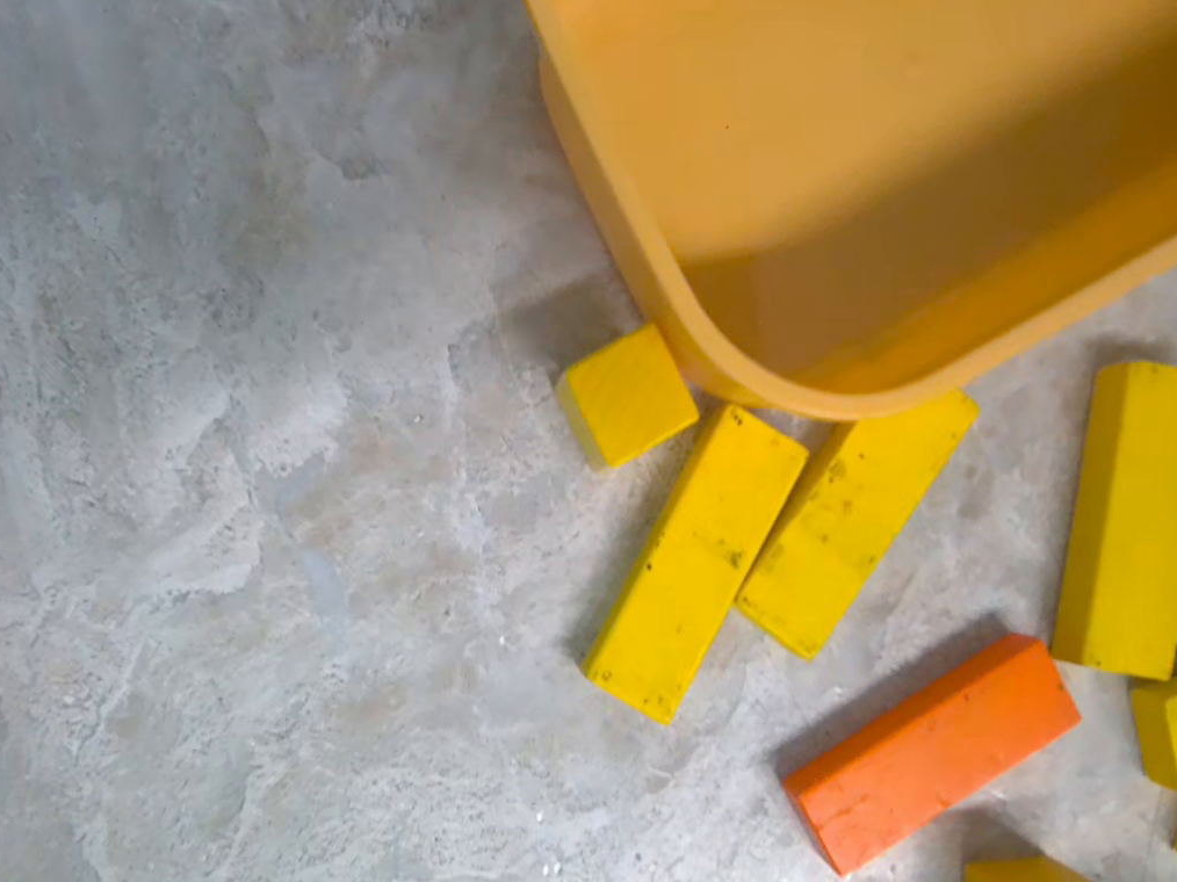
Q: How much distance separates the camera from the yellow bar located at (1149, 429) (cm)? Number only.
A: 24.0
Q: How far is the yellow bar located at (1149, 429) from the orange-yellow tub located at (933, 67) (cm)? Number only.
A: 12.5
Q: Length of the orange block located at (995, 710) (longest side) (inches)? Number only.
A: 3.5
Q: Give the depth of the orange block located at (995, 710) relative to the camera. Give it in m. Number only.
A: 0.240
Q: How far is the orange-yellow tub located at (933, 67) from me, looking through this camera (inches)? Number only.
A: 9.7
